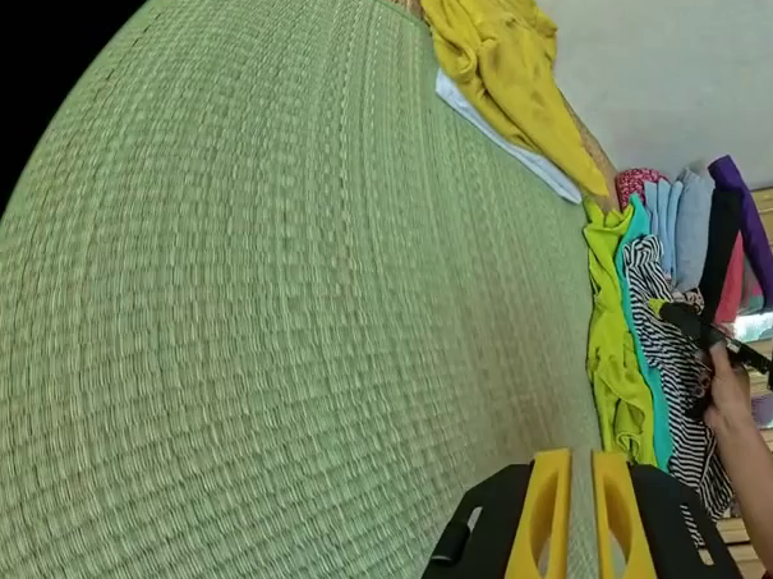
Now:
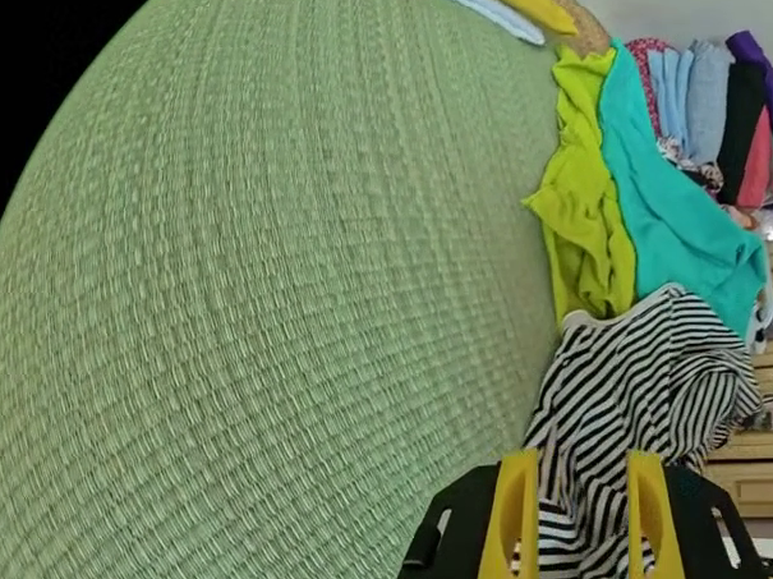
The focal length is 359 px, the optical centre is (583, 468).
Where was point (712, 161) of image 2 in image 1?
[695, 287]
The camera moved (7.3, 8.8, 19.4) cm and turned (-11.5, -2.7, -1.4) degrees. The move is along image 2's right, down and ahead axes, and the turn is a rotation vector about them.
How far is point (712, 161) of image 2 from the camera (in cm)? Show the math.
Match in image 1: (695, 287)
Lens distortion: too large to triangulate
Depth: about 76.5 cm
